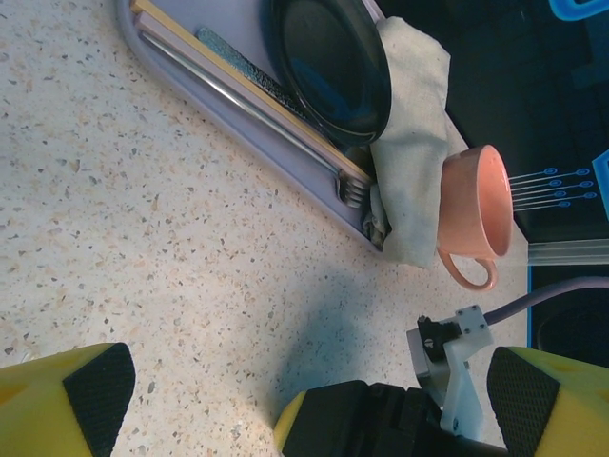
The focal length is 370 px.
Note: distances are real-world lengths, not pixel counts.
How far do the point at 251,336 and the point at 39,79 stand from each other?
0.17 metres

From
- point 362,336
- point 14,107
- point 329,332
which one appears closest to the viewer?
point 14,107

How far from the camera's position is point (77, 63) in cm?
17.4

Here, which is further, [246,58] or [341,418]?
[246,58]

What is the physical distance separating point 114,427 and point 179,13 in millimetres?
211

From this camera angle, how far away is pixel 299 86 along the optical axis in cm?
26.2

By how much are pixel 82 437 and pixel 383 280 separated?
30.0 centimetres

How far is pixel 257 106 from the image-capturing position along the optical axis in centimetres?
24.3

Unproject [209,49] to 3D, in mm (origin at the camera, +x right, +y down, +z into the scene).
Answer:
(-56, -106, 219)

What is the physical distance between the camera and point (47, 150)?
0.16 m

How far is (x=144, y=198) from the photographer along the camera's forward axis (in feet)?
0.63

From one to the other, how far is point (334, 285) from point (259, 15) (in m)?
0.20

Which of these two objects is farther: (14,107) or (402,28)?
(402,28)

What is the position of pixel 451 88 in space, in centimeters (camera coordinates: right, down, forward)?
(19.3, -18.3, 48.3)

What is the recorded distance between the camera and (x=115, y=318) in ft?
0.58

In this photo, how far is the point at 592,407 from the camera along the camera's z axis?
0.210 feet

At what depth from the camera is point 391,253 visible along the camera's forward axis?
0.964 feet

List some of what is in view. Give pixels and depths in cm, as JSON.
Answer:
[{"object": "orange cup", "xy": [473, 214], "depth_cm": 34.3}, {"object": "folded cloth", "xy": [409, 143], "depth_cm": 33.7}, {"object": "lavender tray", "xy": [239, 114], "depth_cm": 23.7}]
